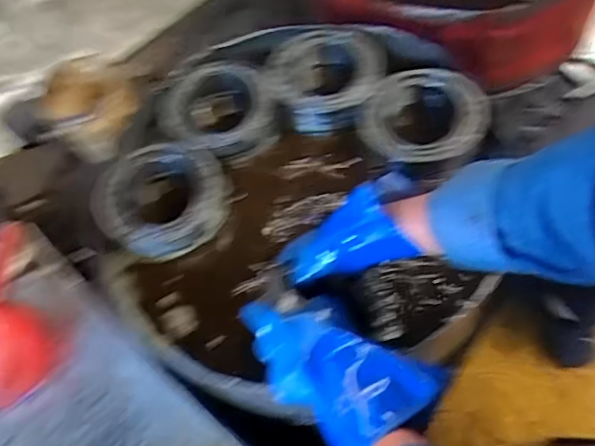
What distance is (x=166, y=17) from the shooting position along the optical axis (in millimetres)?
1202

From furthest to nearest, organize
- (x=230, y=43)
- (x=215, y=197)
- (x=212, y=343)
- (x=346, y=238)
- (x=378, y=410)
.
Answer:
(x=230, y=43)
(x=215, y=197)
(x=212, y=343)
(x=346, y=238)
(x=378, y=410)

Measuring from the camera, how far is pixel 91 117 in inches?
35.84

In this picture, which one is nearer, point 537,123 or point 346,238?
point 346,238

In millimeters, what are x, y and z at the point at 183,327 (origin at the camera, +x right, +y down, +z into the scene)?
(-140, 129, 631)

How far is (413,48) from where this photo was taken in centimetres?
71.5

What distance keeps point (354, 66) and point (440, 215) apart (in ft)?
1.25

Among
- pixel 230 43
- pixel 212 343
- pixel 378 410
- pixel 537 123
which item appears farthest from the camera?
pixel 537 123

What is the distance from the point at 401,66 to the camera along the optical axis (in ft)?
2.38

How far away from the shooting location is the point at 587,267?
0.40 meters

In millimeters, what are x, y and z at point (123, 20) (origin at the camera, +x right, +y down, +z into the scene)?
(-403, -468, 1186)

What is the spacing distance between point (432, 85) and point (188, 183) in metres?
0.37

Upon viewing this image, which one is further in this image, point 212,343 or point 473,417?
point 473,417

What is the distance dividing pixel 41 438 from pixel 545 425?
773mm

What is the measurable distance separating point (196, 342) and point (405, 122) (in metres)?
0.39

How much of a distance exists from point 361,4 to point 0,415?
0.81 metres

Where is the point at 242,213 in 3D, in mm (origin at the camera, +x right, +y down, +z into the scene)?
(-75, -13, 695)

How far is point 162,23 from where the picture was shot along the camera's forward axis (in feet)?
3.98

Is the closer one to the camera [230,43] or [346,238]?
[346,238]

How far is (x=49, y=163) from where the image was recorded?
1.07m

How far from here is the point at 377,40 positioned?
71.5 cm

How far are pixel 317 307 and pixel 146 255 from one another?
25.9 cm

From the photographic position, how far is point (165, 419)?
760mm
